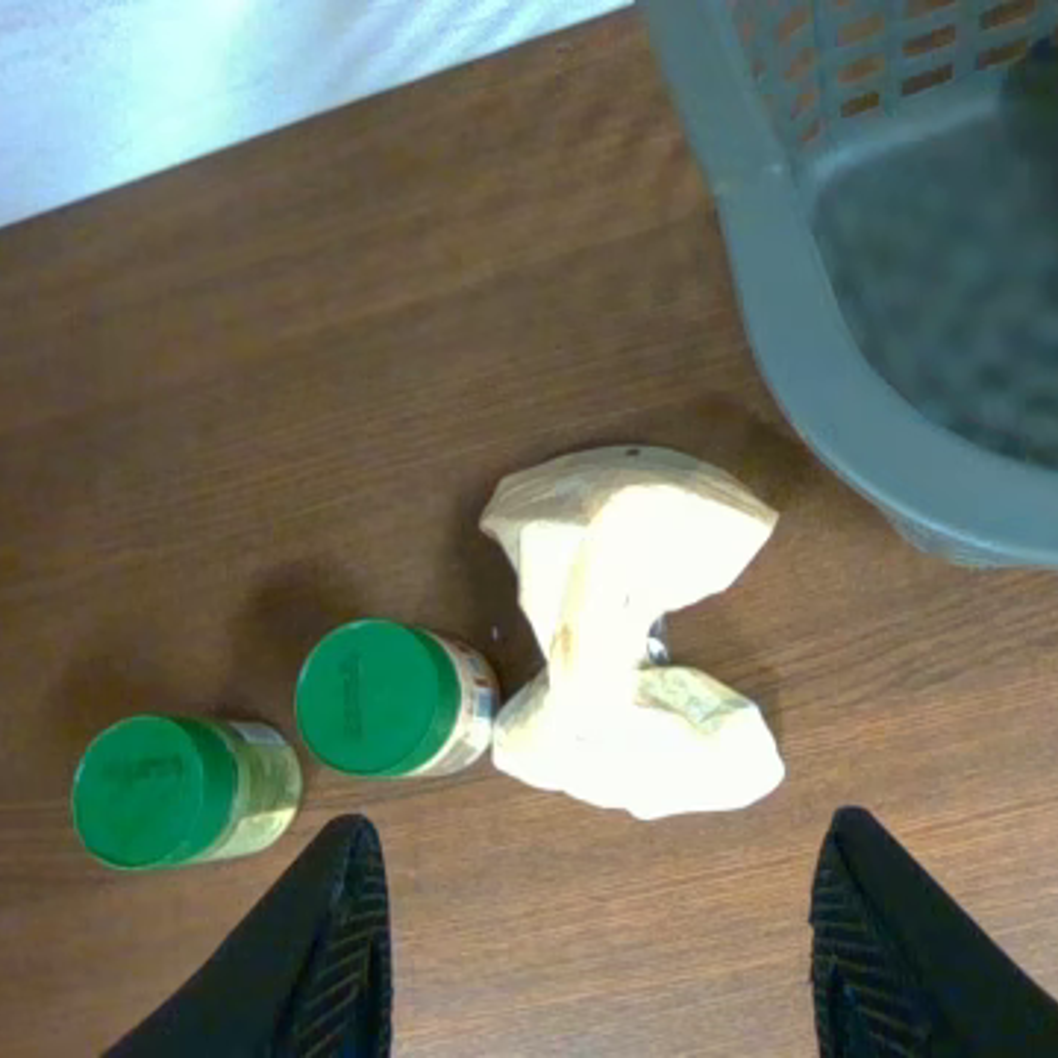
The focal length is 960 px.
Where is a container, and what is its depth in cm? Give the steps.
Pixel: (189, 783)
Edge pixels: (186, 718), (186, 862)
Span in the image = 862 − 718 = 144 px
Real span ≈ 6.1 cm
Distance from the camera = focal length × real span / span in the image = 960 × 6.1 / 144 = 40.7 cm
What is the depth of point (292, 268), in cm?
56.2
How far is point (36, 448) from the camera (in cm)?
56.9
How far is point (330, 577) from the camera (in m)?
0.511
